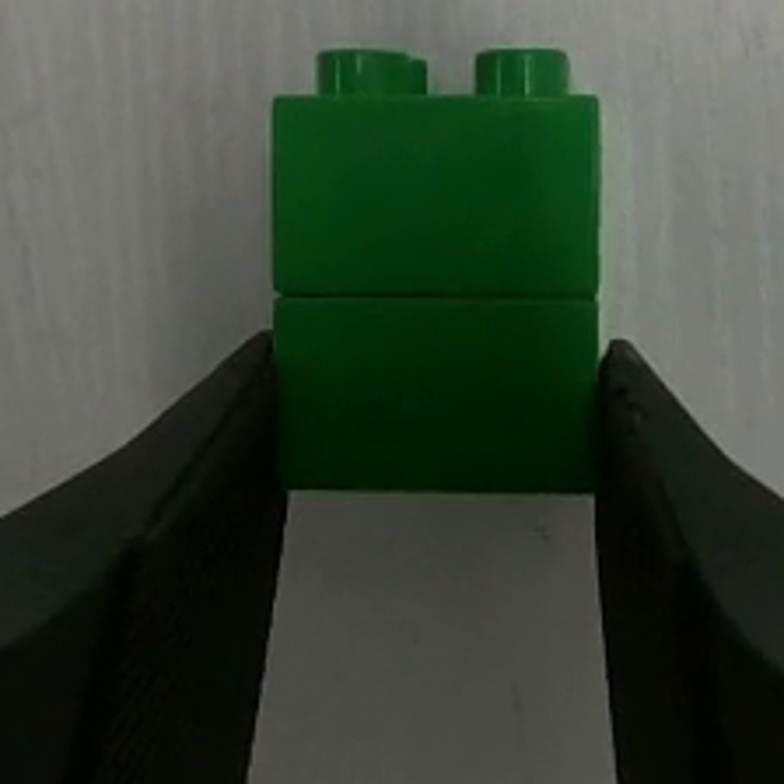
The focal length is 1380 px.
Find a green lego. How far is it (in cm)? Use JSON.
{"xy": [432, 215], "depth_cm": 13.8}
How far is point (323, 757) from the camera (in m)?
0.168
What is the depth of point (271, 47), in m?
0.164
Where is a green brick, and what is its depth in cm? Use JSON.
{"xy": [407, 393], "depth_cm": 13.9}
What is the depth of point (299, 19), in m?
0.163
